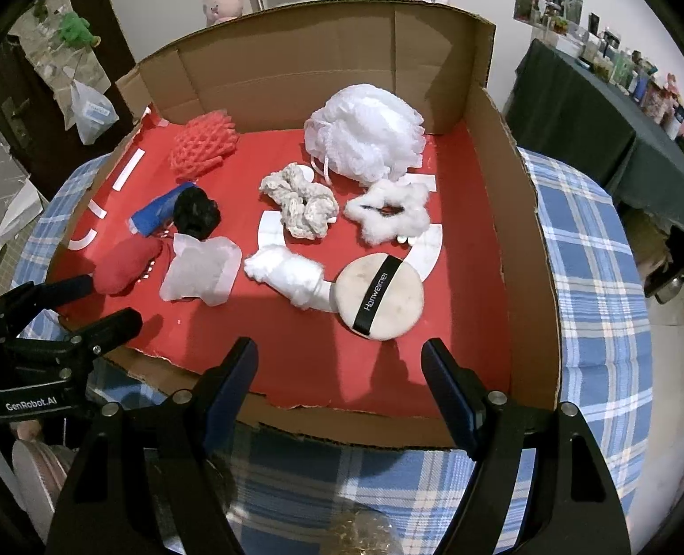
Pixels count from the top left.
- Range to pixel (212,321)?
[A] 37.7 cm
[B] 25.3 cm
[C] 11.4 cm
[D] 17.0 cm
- D
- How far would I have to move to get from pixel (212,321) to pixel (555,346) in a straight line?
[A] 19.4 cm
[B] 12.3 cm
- A
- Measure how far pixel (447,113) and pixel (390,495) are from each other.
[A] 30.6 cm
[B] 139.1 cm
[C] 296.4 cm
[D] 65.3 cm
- A
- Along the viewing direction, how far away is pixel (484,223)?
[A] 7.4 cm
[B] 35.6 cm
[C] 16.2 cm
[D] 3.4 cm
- C
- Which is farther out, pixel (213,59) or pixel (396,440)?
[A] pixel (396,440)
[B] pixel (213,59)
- B
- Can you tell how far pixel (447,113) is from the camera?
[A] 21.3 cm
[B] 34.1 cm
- A
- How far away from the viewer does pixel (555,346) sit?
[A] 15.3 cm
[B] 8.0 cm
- B
